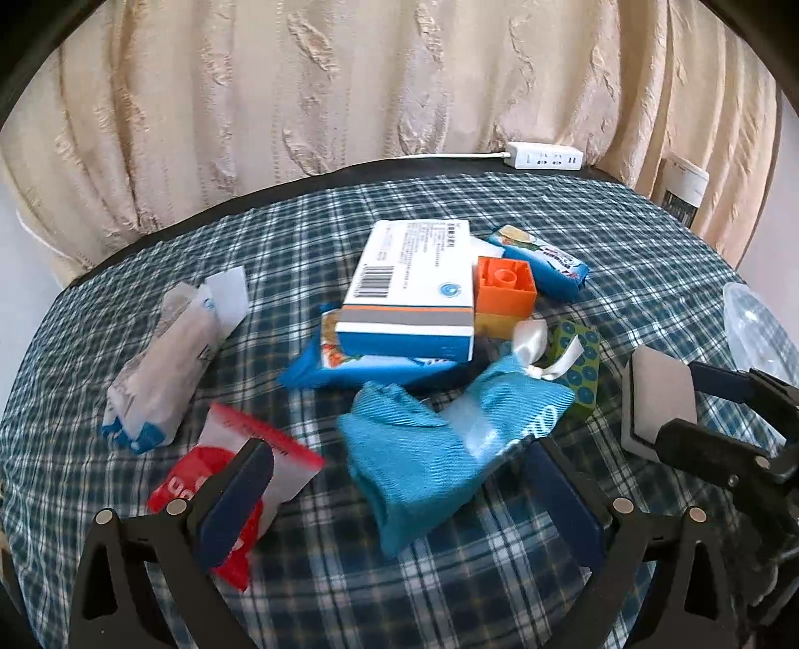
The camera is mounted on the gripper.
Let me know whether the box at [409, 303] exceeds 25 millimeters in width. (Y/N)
Y

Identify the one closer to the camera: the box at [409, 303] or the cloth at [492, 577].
Pretty sure it's the cloth.

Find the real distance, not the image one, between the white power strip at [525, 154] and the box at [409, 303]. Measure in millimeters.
I'd say 455 millimeters.

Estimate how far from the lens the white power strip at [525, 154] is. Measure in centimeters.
Estimated at 41.1 centimeters.

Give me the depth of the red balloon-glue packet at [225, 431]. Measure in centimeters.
Its depth is about 12.4 centimeters.

